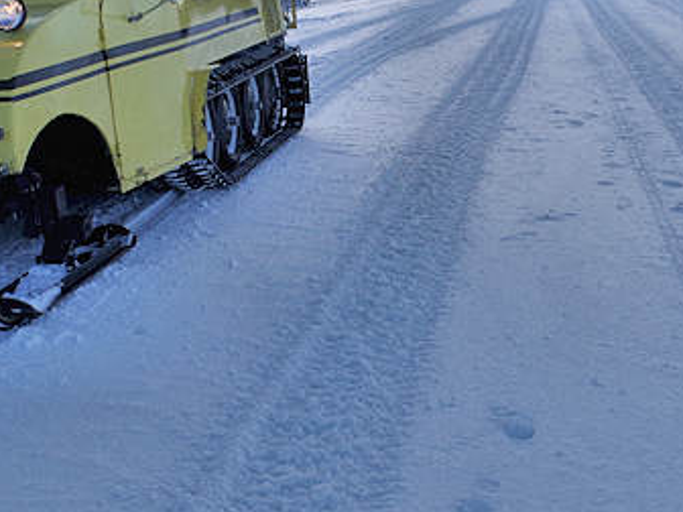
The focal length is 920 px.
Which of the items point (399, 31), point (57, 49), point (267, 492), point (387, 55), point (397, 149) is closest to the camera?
point (267, 492)

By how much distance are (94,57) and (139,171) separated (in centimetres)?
84

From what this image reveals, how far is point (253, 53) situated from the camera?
27.9 ft

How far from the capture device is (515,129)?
884 centimetres

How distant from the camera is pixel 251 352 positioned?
446 centimetres

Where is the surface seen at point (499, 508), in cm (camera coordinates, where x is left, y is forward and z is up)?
(-54, 331, -85)

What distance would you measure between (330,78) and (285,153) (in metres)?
4.33

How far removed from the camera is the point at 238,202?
273 inches

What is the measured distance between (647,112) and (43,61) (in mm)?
6648

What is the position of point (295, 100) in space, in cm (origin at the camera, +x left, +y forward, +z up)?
(47, 925, 160)

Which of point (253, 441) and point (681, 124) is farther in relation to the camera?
point (681, 124)

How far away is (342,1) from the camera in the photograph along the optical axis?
2827cm

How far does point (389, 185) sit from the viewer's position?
711 centimetres

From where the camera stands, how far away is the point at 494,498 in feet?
11.0

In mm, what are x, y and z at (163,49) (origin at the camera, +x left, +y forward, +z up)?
(1208, 6086, 1402)

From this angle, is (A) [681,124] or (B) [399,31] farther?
(B) [399,31]

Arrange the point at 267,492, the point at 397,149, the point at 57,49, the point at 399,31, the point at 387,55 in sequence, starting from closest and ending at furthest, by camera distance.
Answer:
the point at 267,492
the point at 57,49
the point at 397,149
the point at 387,55
the point at 399,31

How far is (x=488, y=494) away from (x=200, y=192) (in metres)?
4.44

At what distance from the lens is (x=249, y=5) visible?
326 inches

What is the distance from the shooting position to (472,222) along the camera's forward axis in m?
6.20

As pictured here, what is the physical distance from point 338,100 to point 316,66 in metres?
3.01

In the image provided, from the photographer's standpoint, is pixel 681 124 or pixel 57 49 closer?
pixel 57 49

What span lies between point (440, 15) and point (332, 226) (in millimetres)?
15046
